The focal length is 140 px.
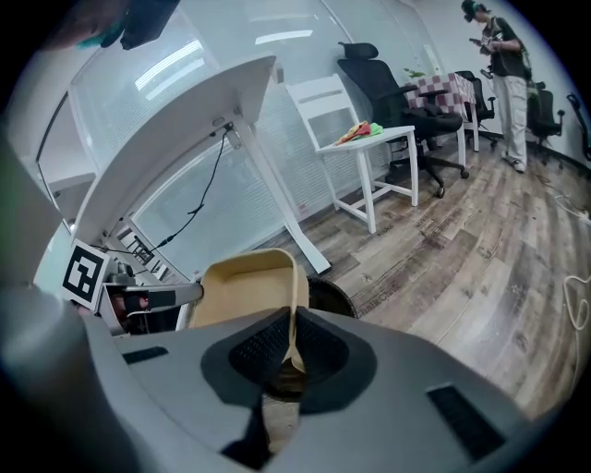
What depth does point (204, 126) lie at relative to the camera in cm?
37.3

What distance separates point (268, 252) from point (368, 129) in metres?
0.644

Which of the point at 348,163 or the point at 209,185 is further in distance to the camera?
the point at 348,163

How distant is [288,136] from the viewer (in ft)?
2.594

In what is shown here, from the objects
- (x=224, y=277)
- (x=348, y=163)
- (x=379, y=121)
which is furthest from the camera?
(x=348, y=163)

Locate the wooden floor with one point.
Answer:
[479,269]

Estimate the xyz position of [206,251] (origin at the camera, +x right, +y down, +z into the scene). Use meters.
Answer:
(-0.675, 0.096, 0.958)

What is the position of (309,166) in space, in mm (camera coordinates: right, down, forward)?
(100, -509, 920)

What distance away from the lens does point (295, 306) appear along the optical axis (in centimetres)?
11.0

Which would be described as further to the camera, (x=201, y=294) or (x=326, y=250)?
(x=326, y=250)

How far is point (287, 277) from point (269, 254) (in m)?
0.034

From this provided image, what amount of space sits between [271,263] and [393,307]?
455mm

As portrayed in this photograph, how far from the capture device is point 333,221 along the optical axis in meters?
0.877

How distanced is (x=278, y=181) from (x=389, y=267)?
31.22 inches

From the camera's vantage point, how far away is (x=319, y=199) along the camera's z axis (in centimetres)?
104.6

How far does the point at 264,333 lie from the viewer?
0.247ft

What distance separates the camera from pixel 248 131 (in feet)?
1.499

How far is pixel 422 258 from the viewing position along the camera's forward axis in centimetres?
43.8
